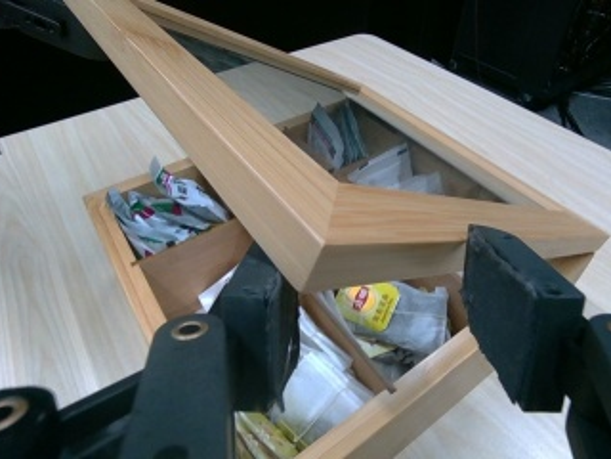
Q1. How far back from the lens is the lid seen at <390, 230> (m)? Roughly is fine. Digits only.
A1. 0.08

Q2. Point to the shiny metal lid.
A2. shiny metal lid not found

